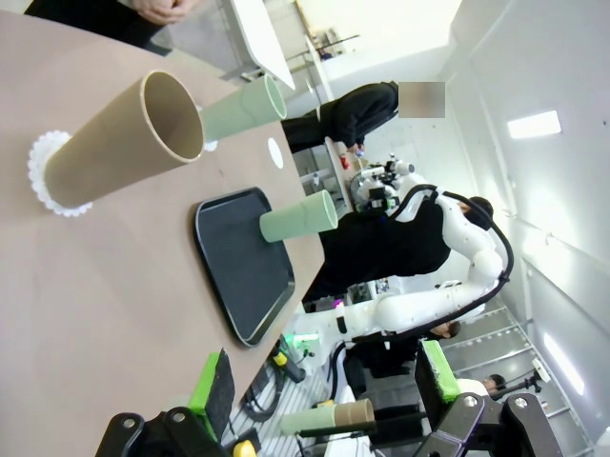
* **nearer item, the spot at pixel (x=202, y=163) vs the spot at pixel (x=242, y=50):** the spot at pixel (x=202, y=163)
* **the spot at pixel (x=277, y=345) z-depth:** 36.8 inches
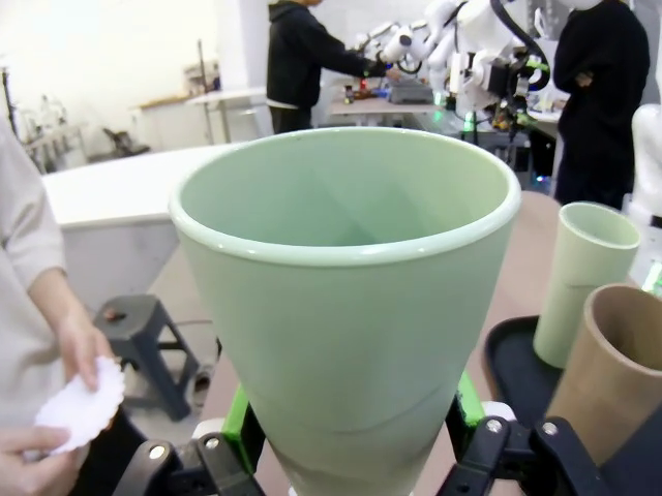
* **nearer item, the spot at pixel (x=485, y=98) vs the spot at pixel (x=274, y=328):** the spot at pixel (x=274, y=328)
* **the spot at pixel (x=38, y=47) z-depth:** 127.4 inches
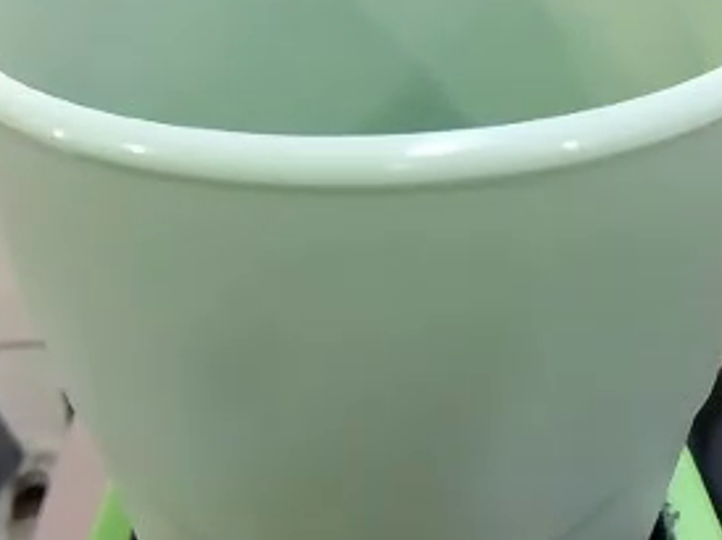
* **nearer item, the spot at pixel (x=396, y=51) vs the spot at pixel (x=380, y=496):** the spot at pixel (x=380, y=496)
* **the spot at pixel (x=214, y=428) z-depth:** 2.8 inches
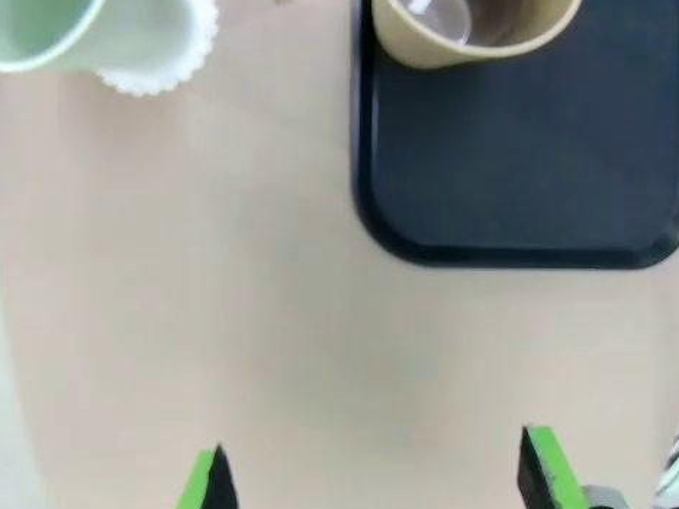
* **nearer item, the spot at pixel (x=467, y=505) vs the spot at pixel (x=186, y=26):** the spot at pixel (x=186, y=26)
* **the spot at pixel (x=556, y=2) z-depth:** 7.7 inches
